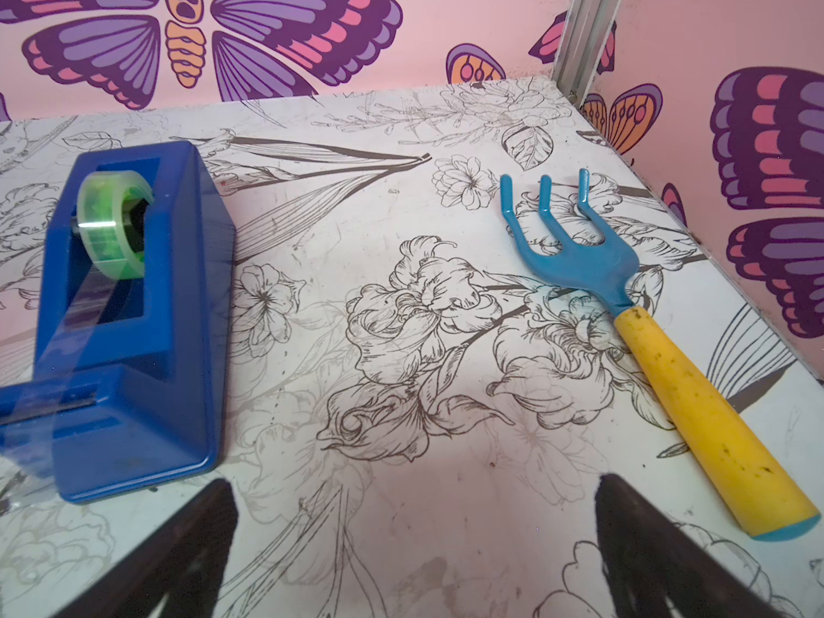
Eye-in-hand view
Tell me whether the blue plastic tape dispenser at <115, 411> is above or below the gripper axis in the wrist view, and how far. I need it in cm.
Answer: 0.2 up
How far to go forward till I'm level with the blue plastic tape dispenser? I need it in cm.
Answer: 2.7
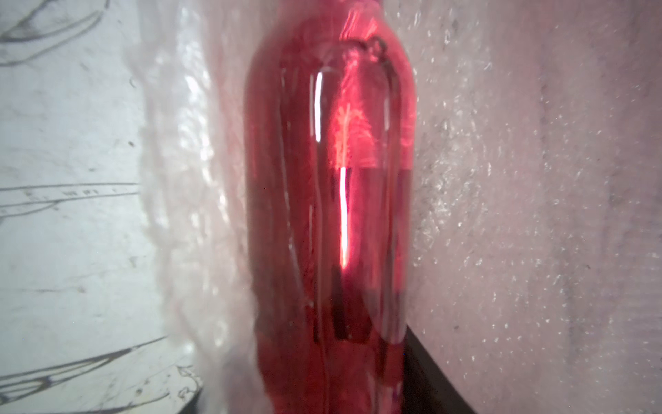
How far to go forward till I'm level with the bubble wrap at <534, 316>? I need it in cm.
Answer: 4.9
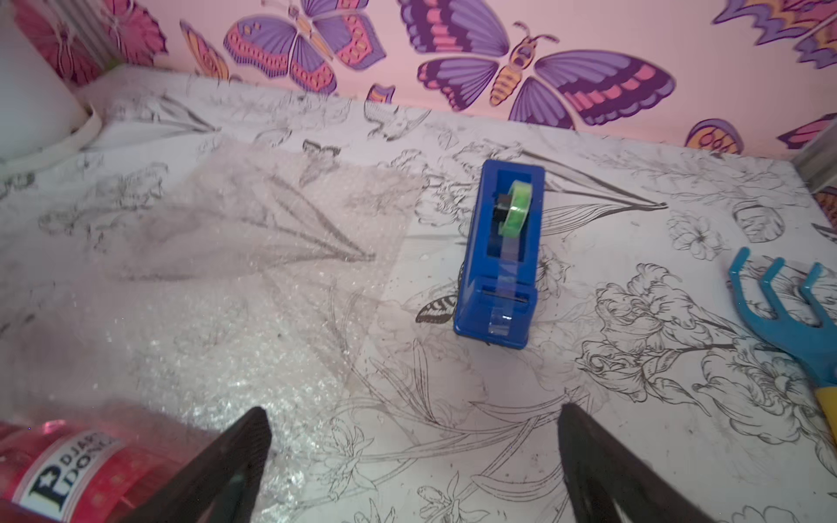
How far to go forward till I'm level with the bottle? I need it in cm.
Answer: 3.2
